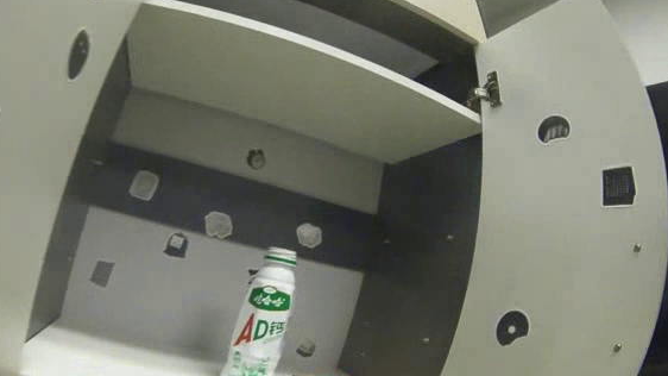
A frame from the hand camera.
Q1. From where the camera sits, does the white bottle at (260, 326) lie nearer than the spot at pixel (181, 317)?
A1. Yes

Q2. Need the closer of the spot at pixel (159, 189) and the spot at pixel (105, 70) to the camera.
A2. The spot at pixel (105, 70)

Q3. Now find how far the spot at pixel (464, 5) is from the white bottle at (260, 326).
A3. 64.2 centimeters

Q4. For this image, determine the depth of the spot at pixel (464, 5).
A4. 56.8 centimeters

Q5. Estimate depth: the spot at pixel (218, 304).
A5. 55.8 centimeters

